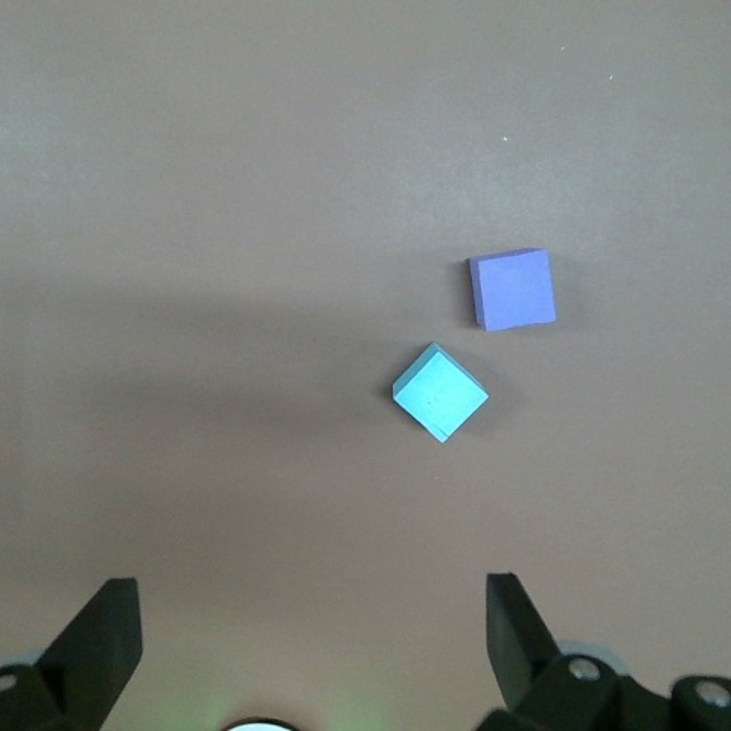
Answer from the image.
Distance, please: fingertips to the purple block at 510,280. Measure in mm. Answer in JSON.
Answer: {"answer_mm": 384}
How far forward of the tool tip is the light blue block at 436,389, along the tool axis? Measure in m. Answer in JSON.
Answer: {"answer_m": 0.357}
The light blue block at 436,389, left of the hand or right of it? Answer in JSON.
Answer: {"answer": "right"}
